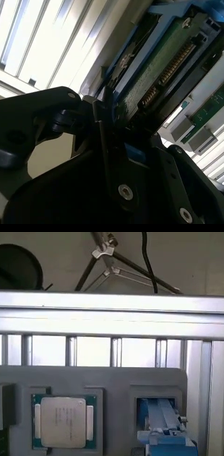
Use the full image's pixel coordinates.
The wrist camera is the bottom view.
Relative to the camera, the surface at 140,289 sits at a depth of 104cm.
Relative to the camera, the surface at 105,274 is deeper than the small square silver chip @ 63,421 by 67cm.
Of the surface at 142,363 and the surface at 116,284, nearest the camera position is the surface at 142,363.
Depth-wise, of the surface at 190,255 and the surface at 112,443, the nearer is the surface at 112,443.
In the real scene, the surface at 116,284 and the small square silver chip @ 63,421 are separated by 86cm, point to point.
